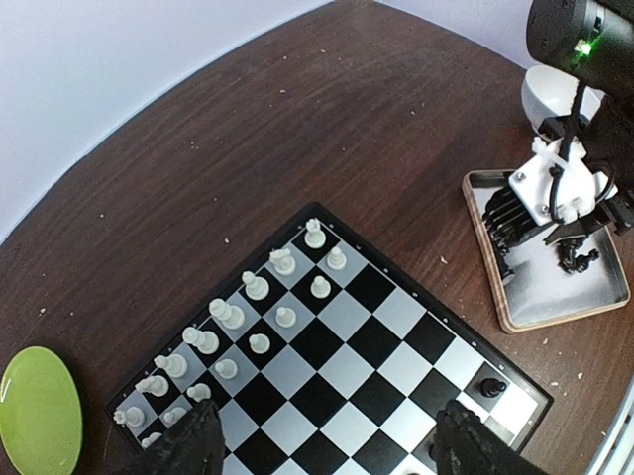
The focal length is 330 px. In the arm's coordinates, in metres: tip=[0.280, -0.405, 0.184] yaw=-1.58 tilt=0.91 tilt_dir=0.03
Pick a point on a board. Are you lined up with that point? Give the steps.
Board: at (349, 388)
Spot straight below the gripper: (339, 414)
Offset right in the image ≈ 0.008 m
Offset up in the image ≈ 0.020 m
Image right, in the arm's axes = (cos(yaw), sin(yaw)) = (cos(-1.58), sin(-1.58)) = (-0.009, -1.000)
Image up, in the arm's axes = (-sin(yaw), cos(yaw)) = (1.000, -0.009)
Move = offset right × image right + offset up × image up = 0.008 × (-0.009, -1.000) + 0.020 × (1.000, -0.009) = (0.020, -0.008) m
New position = tip + move = (0.280, -0.405) + (0.020, -0.008) = (0.300, -0.413) m
Length of the move = √(0.020² + (-0.008)²) = 0.022 m
Lined up (within 0.02 m)? 0.022 ≥ 0.02, so no
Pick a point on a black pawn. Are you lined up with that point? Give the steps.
Black pawn: at (491, 386)
Spot straight below the gripper: (339, 414)
Offset right in the image ≈ 0.119 m
Offset up in the image ≈ 0.013 m
Image right, in the arm's axes = (cos(yaw), sin(yaw)) = (cos(-1.58), sin(-1.58)) = (-0.009, -1.000)
Image up, in the arm's axes = (-sin(yaw), cos(yaw)) = (1.000, -0.009)
Move = offset right × image right + offset up × image up = 0.119 × (-0.009, -1.000) + 0.013 × (1.000, -0.009) = (0.012, -0.119) m
New position = tip + move = (0.280, -0.405) + (0.012, -0.119) = (0.292, -0.524) m
Length of the move = √(0.012² + (-0.119)²) = 0.120 m
Lined up (within 0.02 m)? 0.120 ≥ 0.02, so no
